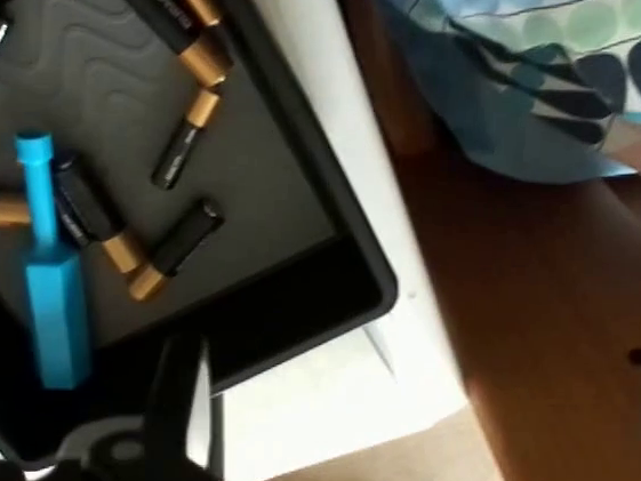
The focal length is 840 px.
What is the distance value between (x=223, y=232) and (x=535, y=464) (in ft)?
0.579

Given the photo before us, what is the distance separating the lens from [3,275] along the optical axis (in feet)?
1.129

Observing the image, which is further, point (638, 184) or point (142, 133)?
point (638, 184)

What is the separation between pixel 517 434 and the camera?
1.313 feet

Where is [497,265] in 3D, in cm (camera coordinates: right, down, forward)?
(10.3, 1.5, 49.7)

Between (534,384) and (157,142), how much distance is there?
223 millimetres

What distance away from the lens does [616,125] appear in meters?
0.459

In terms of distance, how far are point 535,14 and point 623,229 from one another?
21.1 centimetres

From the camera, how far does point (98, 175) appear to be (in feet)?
1.071

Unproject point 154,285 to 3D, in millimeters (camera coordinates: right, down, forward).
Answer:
(-68, 18, 338)

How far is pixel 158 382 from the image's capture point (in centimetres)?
13.5

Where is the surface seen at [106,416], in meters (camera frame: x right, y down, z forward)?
(-0.088, 0.072, 0.339)

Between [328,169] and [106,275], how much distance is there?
0.380 ft

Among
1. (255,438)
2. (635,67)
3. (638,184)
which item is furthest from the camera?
(638,184)

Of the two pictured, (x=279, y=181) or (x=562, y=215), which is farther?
(x=562, y=215)

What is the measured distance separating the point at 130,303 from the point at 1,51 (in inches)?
4.53

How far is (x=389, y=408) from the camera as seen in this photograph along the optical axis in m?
0.431

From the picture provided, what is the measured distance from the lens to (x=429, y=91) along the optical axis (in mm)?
531

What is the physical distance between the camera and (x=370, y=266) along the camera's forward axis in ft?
1.002

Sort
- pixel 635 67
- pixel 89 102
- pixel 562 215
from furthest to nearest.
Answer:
1. pixel 562 215
2. pixel 635 67
3. pixel 89 102

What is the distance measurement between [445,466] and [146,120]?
127.4 cm

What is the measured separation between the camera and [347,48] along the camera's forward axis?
13.29 inches

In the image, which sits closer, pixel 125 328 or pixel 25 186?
pixel 25 186
